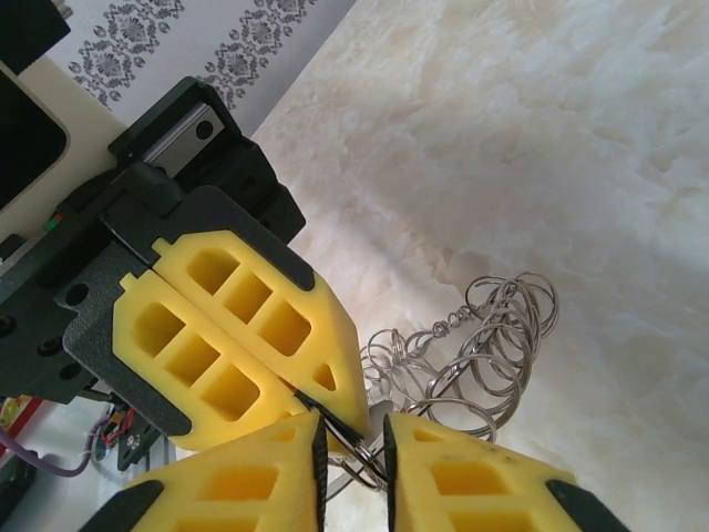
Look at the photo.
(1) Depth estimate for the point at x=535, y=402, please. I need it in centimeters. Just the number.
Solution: 19
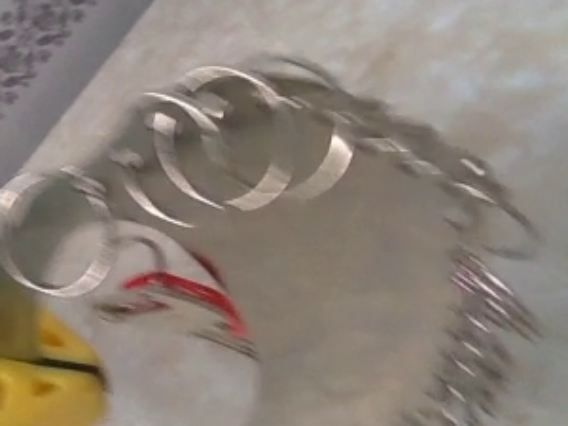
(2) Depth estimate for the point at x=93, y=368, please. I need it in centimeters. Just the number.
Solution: 18
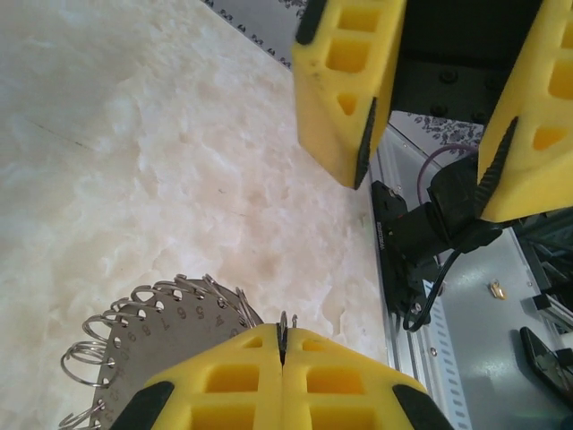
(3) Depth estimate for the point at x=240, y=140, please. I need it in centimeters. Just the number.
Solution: 36
